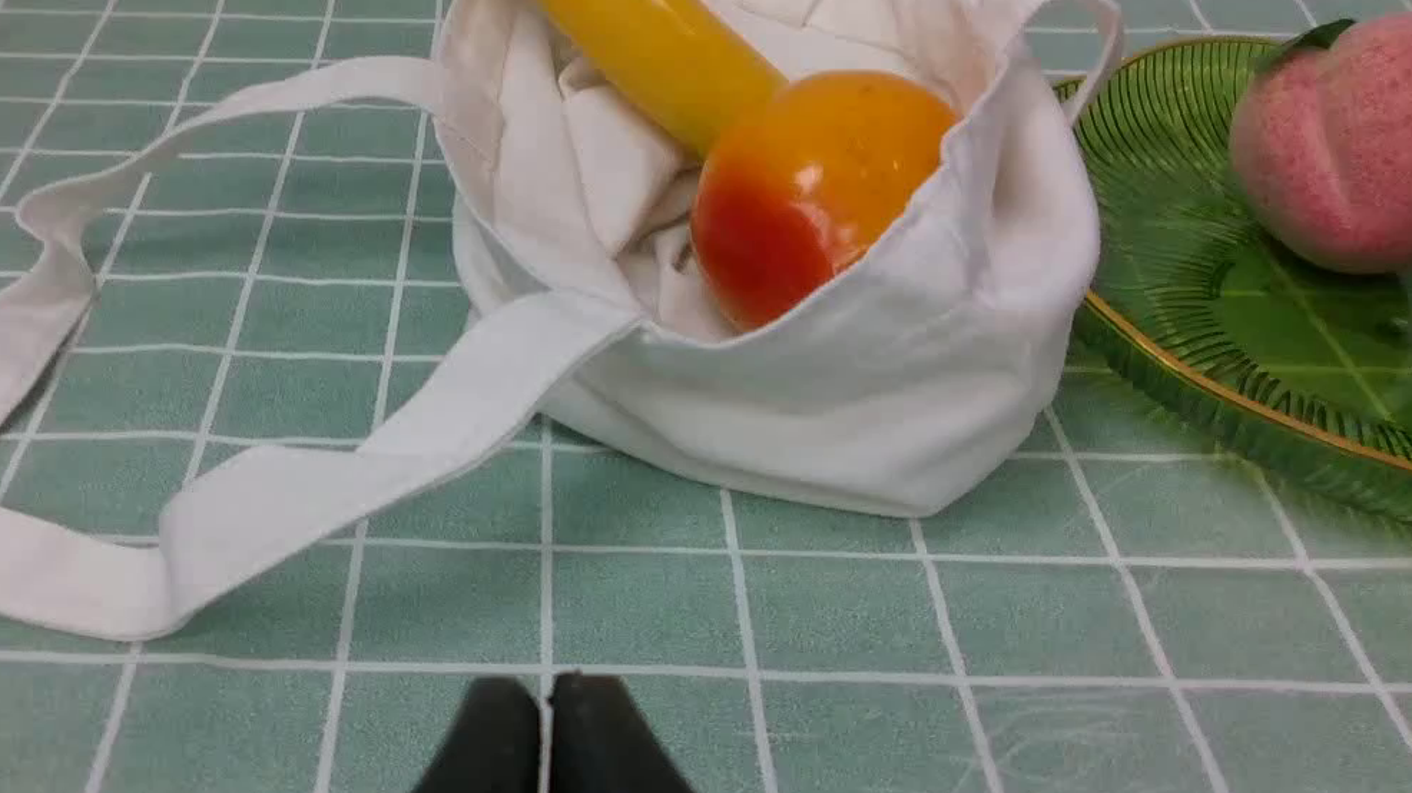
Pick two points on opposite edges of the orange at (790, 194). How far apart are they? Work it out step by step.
Real span ~ 7.3 cm
Edge pixels: (699, 260), (933, 93)
Apparent span = sqrt((933 - 699)**2 + (260 - 93)**2) = 287 px
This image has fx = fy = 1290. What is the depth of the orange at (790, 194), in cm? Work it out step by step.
Distance from the camera = focal length * real span / apparent span = 1290 * 7.3 / 287 = 32.8 cm
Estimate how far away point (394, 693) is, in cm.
29.0
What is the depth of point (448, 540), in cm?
32.4
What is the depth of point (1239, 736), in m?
0.283
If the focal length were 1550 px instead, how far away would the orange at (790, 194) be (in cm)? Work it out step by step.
Distance from the camera = focal length * real span / apparent span = 1550 * 7.3 / 287 = 39.4 cm
